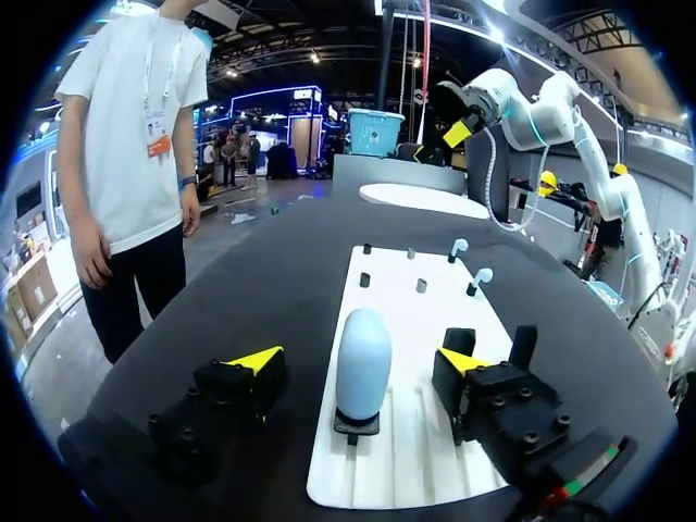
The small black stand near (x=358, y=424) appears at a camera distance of 0.08 metres.
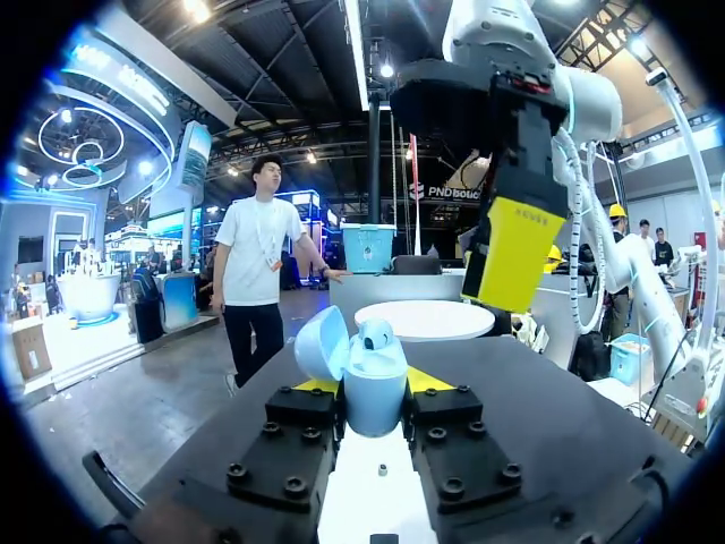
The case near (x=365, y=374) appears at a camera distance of 0.09 metres.
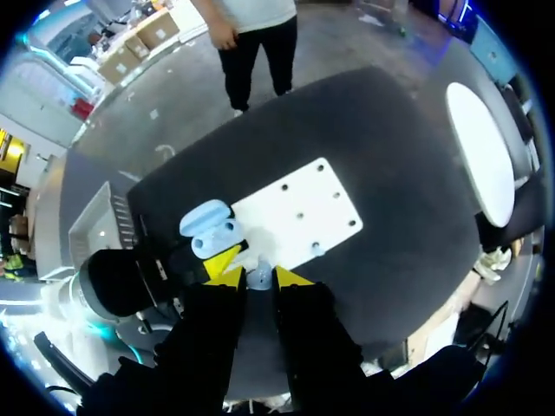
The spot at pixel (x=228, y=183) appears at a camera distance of 0.37 metres.
